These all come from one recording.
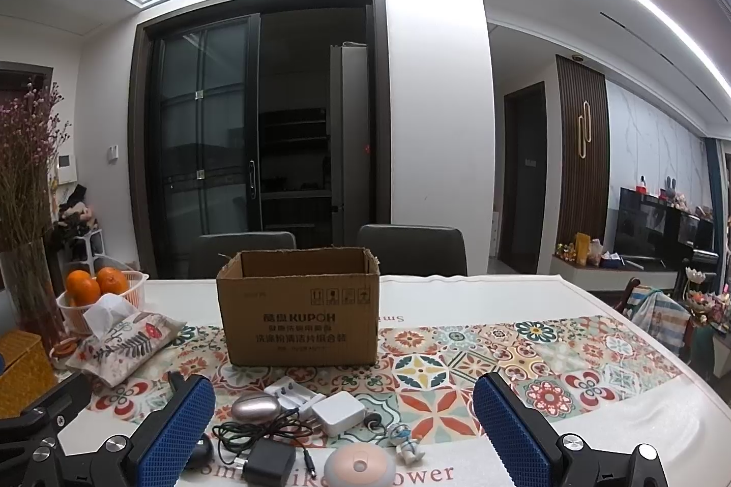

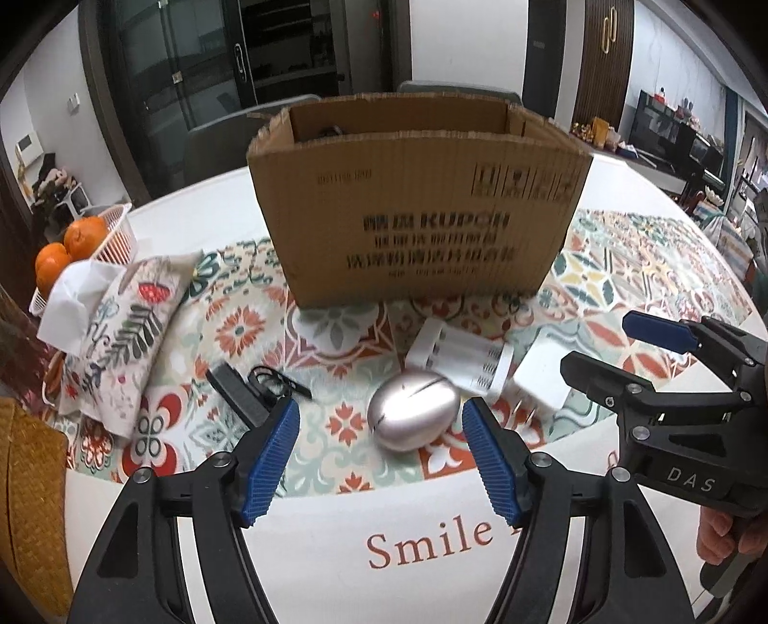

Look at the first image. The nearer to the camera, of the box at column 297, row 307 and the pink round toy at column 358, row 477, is the pink round toy.
